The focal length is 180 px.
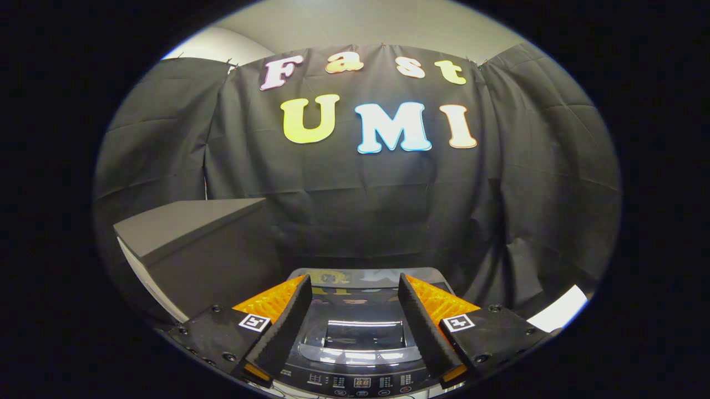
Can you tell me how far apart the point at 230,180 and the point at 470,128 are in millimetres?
1347

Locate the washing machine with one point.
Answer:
(360, 343)

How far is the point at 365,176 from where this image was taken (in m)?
0.846

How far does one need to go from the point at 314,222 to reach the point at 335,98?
0.766 m

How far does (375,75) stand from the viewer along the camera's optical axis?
0.752 metres

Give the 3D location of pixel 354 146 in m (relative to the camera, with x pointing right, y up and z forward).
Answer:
(-0.028, 0.336, 0.830)

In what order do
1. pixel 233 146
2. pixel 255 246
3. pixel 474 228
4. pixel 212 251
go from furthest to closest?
pixel 474 228, pixel 233 146, pixel 255 246, pixel 212 251

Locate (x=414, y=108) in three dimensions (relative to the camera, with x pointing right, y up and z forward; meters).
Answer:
(0.275, 0.579, 0.766)

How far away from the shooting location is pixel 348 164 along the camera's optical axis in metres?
0.847

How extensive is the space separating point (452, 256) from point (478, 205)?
0.361m

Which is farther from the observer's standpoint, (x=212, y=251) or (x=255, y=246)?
(x=255, y=246)

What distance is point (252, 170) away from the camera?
829mm

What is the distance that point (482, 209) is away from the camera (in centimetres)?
85.0

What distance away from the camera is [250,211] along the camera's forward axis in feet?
1.008

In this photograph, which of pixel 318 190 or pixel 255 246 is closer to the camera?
pixel 255 246

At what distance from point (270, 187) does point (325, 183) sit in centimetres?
30.2

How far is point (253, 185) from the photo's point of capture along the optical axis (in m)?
0.844

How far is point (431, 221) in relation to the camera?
0.860 meters
